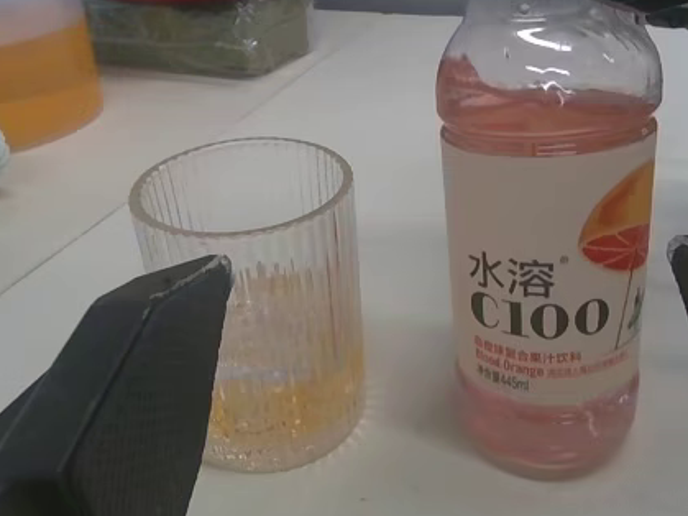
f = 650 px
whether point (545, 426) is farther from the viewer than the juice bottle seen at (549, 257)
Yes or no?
yes
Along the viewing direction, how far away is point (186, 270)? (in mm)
about 91 millimeters
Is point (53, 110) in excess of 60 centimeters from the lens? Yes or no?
no
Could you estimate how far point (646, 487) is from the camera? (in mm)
about 204 millimeters
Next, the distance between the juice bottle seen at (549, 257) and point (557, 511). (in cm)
about 8.2 centimeters
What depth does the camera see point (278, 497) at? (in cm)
about 21.8 centimeters
